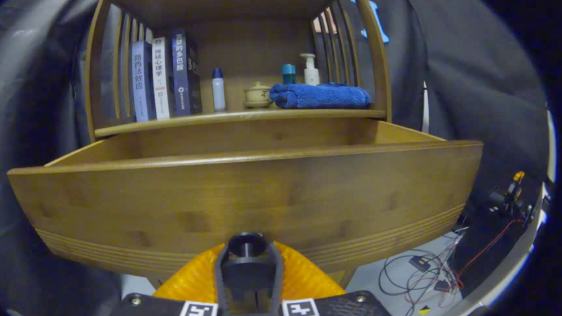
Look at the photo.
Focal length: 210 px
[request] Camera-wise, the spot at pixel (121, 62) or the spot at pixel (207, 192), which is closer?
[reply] the spot at pixel (207, 192)
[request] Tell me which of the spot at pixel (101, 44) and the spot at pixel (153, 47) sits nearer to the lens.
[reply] the spot at pixel (101, 44)
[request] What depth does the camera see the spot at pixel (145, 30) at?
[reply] about 43.0 cm
